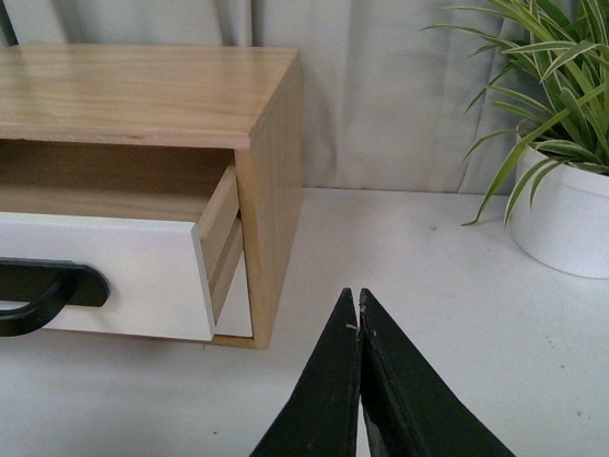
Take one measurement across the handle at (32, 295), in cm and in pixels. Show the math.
Real span ≈ 3.7 cm
Endpoints: (30, 332), (34, 260)
Span in the image = √((34 - 30)² + (332 - 260)²) = 72 px
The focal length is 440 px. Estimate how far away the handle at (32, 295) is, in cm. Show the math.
Depth = focal length × real span / span in the image = 440 × 3.7 / 72 = 22.6 cm
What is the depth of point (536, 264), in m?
0.50
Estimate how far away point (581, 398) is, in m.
0.35
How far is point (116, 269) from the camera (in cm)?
22.8
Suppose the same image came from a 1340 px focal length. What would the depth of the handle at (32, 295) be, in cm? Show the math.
Depth = focal length × real span / span in the image = 1340 × 3.7 / 72 = 68.9 cm
